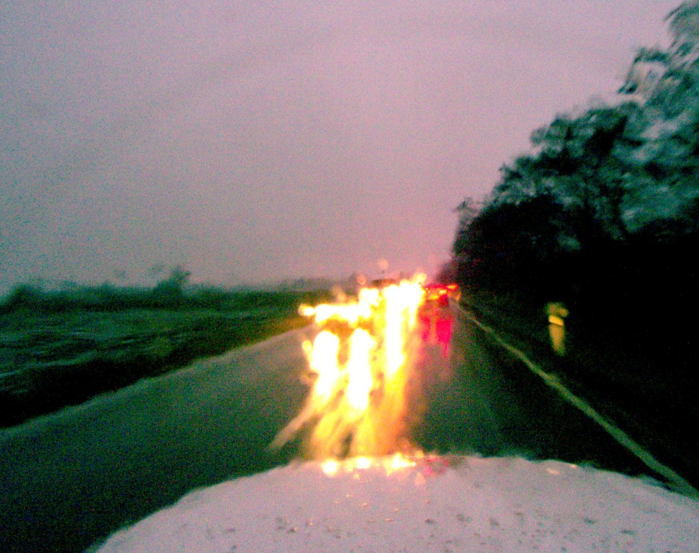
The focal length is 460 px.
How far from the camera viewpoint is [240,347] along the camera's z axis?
14.2 meters

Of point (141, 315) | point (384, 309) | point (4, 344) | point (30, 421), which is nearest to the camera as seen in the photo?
point (30, 421)

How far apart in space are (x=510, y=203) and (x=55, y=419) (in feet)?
94.6

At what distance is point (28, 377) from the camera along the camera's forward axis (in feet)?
52.8

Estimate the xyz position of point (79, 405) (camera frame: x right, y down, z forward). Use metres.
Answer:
(-4.01, 1.95, 7.84)

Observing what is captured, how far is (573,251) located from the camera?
86.4 feet

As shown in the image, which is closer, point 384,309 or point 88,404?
point 88,404

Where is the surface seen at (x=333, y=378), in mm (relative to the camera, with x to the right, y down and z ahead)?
(-189, 1638, 7604)

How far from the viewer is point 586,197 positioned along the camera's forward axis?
19.8 metres

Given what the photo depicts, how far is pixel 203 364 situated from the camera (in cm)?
1076

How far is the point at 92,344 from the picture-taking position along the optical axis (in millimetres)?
25802

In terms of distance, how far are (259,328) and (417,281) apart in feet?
26.9

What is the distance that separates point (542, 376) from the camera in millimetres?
7195

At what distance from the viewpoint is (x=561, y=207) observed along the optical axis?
884 inches

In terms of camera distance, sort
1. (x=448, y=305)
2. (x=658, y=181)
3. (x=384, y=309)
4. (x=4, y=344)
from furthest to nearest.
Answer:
(x=384, y=309) → (x=4, y=344) → (x=448, y=305) → (x=658, y=181)

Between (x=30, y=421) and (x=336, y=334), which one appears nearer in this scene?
(x=30, y=421)

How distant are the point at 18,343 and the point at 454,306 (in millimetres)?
23147

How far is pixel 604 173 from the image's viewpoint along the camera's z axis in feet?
71.1

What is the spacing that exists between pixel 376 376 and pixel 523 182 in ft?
79.3

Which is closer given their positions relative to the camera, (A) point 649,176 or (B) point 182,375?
(B) point 182,375

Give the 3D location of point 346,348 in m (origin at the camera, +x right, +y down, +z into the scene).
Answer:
(0.03, 2.80, 18.40)

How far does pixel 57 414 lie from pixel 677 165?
15.7m

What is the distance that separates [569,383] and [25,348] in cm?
2583
